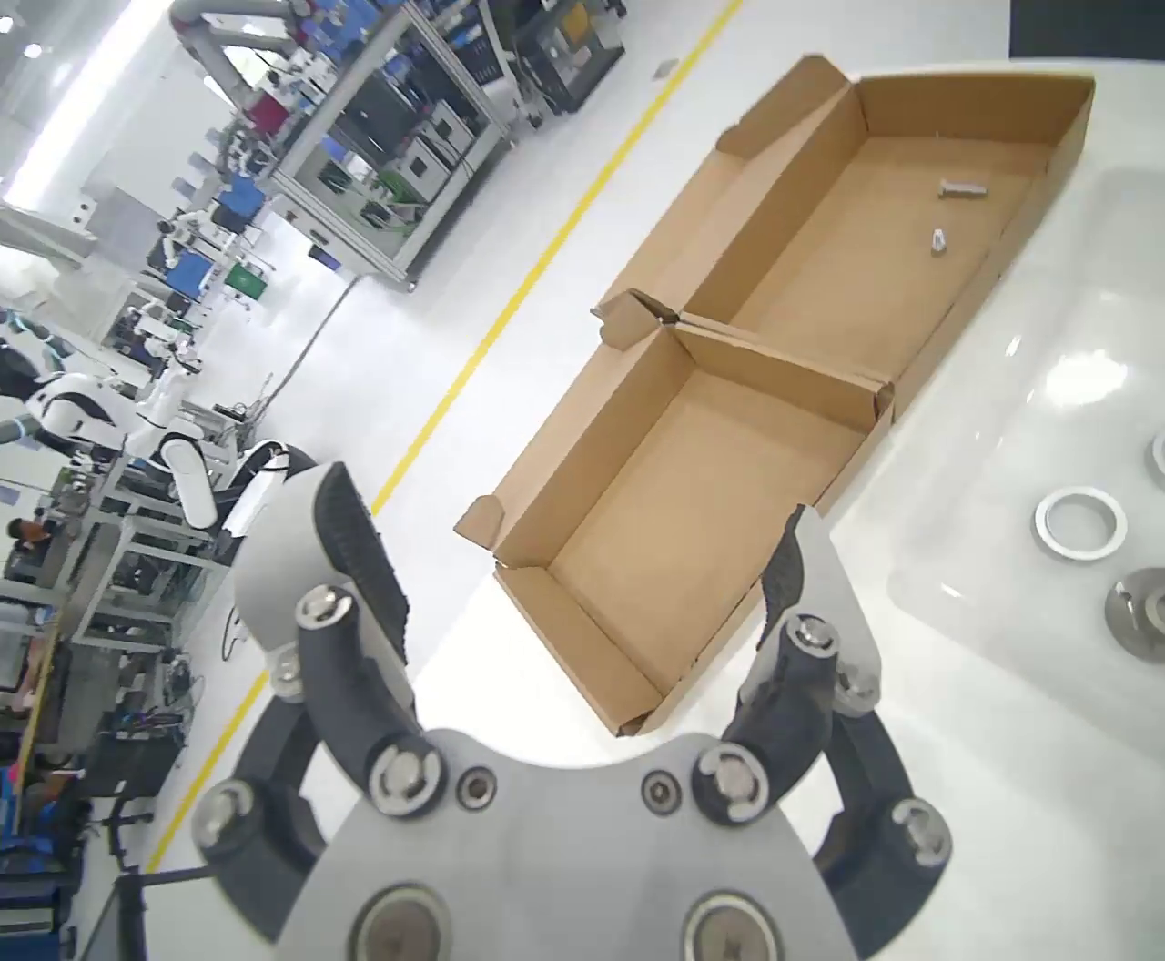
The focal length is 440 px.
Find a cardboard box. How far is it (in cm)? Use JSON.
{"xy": [637, 521], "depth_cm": 45.8}
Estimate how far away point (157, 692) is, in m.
2.877
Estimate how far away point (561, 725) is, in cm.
43.3
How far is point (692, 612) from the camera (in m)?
0.388
